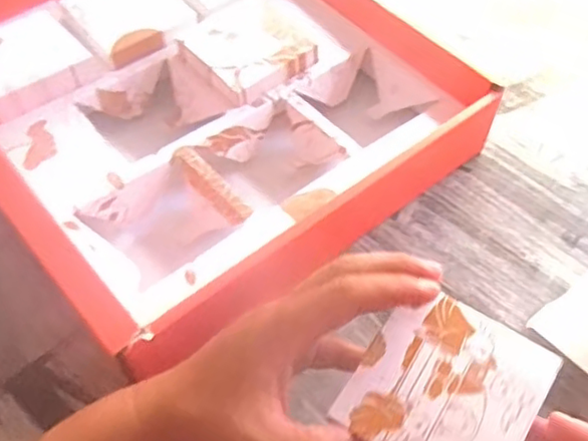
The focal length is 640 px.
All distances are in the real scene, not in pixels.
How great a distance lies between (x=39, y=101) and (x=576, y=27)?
519 mm

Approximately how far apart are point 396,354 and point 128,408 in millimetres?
136

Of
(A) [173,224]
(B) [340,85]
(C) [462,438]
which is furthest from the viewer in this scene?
(B) [340,85]

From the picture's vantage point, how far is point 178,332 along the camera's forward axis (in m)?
0.381

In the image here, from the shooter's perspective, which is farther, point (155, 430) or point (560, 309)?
point (560, 309)

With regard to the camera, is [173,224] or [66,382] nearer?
[66,382]

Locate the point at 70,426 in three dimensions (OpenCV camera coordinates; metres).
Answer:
(-0.111, 0.103, 0.329)

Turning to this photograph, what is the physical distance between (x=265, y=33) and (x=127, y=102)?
129mm

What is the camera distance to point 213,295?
1.286ft

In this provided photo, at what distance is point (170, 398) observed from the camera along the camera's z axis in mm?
320

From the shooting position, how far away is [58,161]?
1.596ft

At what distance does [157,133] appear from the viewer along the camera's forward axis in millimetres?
541

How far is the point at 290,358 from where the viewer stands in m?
0.318

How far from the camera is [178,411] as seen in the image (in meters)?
0.312

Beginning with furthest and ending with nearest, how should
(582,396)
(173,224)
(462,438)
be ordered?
(173,224) > (582,396) > (462,438)

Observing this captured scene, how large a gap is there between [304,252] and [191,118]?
188 mm

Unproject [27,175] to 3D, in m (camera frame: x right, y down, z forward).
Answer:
(-0.195, -0.033, 0.486)

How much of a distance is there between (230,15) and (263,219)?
0.720 feet

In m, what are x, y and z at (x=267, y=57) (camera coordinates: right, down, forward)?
(-0.021, -0.134, 0.530)

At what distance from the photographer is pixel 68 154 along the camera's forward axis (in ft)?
1.602

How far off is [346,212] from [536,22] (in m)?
0.362

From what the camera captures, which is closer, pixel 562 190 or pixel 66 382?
pixel 66 382

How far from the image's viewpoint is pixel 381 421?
1.023ft
